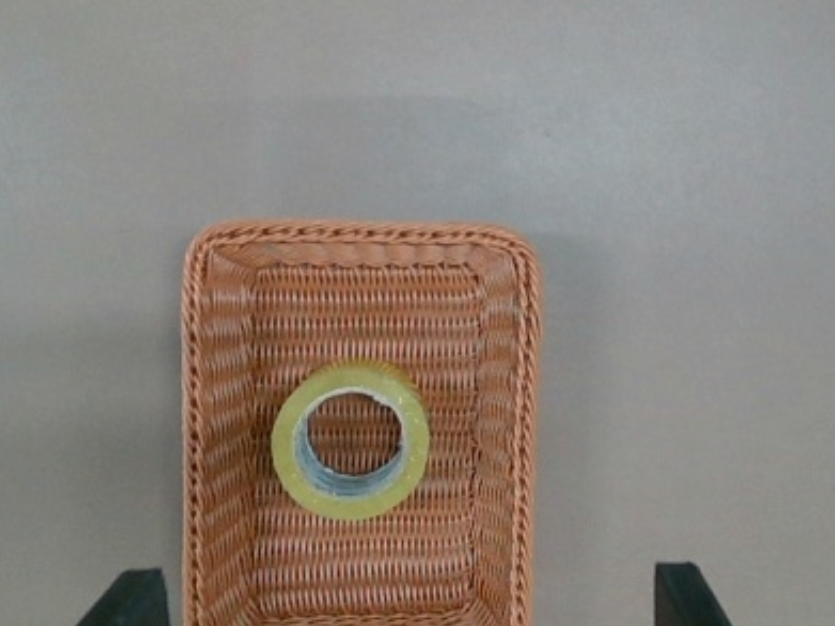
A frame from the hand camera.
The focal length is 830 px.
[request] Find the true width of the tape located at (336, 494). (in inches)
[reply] 4.3
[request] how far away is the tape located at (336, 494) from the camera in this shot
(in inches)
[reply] 23.5
